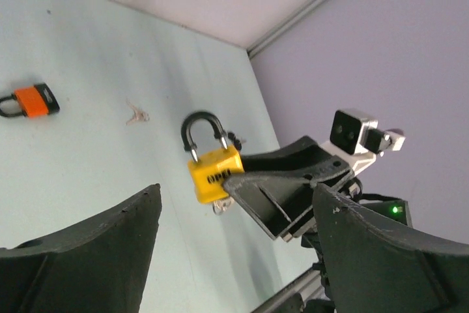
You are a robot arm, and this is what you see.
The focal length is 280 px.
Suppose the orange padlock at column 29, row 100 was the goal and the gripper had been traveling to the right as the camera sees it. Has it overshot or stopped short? overshot
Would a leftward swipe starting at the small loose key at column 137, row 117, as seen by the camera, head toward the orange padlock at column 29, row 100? yes
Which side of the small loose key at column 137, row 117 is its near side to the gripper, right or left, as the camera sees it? right
